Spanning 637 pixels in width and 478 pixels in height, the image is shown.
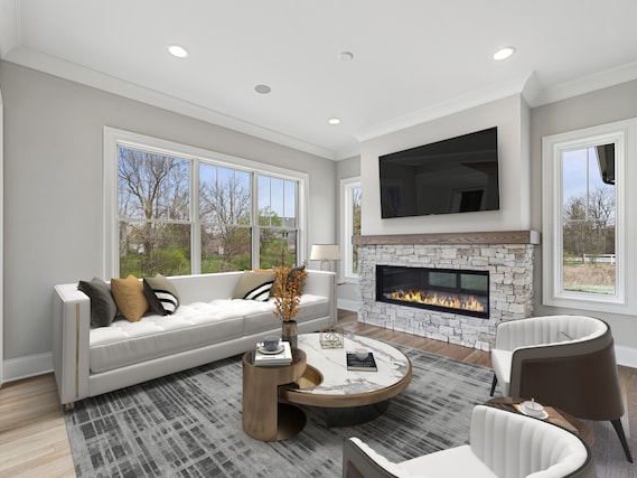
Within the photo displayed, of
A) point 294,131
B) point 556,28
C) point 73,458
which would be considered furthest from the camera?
point 294,131

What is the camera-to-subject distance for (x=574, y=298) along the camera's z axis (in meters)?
3.36

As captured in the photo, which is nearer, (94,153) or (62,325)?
(62,325)

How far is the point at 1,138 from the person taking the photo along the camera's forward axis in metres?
2.59

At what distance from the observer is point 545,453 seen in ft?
3.11

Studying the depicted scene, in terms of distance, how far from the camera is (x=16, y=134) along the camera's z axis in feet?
8.84

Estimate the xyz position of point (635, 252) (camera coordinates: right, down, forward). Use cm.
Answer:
(292, 12, 302)

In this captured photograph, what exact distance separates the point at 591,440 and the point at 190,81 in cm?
386

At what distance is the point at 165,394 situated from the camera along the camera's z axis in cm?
241

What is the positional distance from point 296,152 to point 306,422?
13.1ft

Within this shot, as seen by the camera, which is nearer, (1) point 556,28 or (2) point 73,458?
(2) point 73,458

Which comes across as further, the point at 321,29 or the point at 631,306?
the point at 631,306

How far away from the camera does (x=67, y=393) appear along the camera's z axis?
6.99ft

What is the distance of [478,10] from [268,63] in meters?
1.72

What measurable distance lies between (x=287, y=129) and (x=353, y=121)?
953 millimetres

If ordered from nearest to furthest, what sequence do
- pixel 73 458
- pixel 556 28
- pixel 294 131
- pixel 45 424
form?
pixel 73 458 < pixel 45 424 < pixel 556 28 < pixel 294 131

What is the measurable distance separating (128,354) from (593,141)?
15.3ft

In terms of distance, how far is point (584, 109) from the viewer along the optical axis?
3291 mm

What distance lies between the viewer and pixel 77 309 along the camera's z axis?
7.06 feet

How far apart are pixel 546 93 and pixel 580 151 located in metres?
0.71

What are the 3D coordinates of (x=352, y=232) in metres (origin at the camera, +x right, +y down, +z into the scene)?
(0.58, -0.12, 5.68)

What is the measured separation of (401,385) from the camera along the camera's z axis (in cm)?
200

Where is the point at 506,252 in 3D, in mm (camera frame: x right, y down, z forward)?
(1961, 141, 3400)
